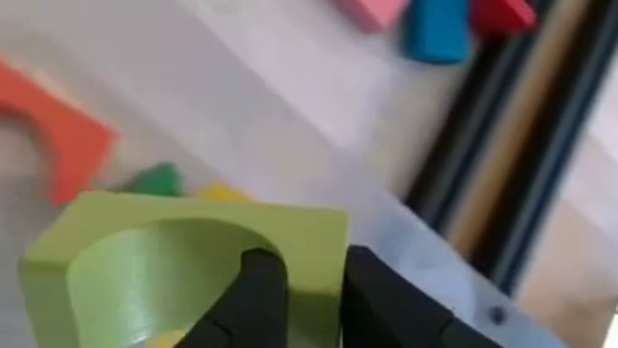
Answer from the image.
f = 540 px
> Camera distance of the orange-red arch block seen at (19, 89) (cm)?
About 17.8 centimeters from the camera.
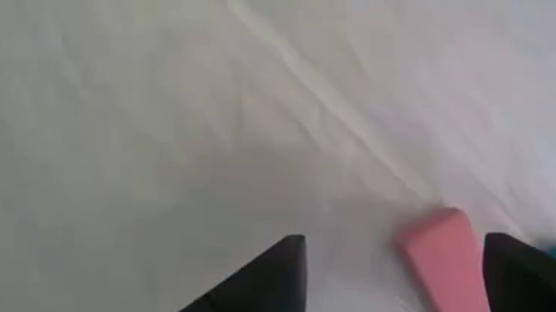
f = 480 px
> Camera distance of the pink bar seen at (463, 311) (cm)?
About 15.7 centimeters from the camera.
